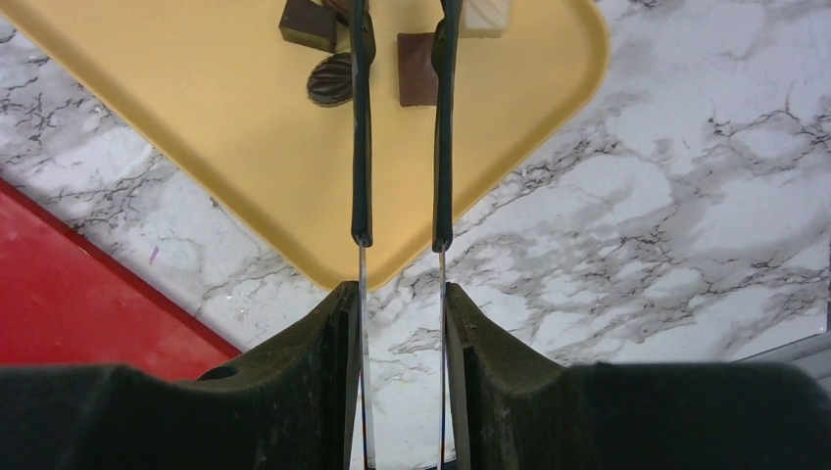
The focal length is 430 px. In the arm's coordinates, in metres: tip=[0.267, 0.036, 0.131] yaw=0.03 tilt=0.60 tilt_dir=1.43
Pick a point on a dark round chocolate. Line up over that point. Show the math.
Dark round chocolate: at (327, 85)
Spot straight below the gripper: (388, 215)
Gap right in the picture: about -0.031 m
Gap up in the picture: about 0.075 m
Picture right, in the arm's axes = (cos(yaw), sin(yaw)) = (cos(0.03), sin(0.03)) = (1.000, 0.030)
Picture up, in the arm's axes = (-sin(yaw), cos(yaw)) = (-0.030, 1.000)
Move = gap right * picture right + gap up * picture up = -0.031 * (1.000, 0.030) + 0.075 * (-0.030, 1.000) = (-0.033, 0.074) m
New position = tip + move = (0.267, 0.036) + (-0.033, 0.074) = (0.234, 0.110) m
Distance to move = sqrt((-0.033)^2 + 0.074^2) = 0.081 m
Lined up before the move (within 0.02 m)? 0.081 >= 0.02, so no
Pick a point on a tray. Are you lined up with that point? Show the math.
Tray: at (185, 63)
Spot straight below the gripper: (388, 215)
Gap right in the picture: about -0.103 m
Gap up in the picture: about 0.087 m
Picture right, in the arm's axes = (cos(yaw), sin(yaw)) = (cos(0.03), sin(0.03)) = (1.000, 0.030)
Picture up, in the arm's axes = (-sin(yaw), cos(yaw)) = (-0.030, 1.000)
Move = gap right * picture right + gap up * picture up = -0.103 * (1.000, 0.030) + 0.087 * (-0.030, 1.000) = (-0.106, 0.084) m
New position = tip + move = (0.267, 0.036) + (-0.106, 0.084) = (0.161, 0.120) m
Distance to move = sqrt((-0.106)^2 + 0.084^2) = 0.135 m
Lined up (within 0.02 m)? 0.135 >= 0.02, so no
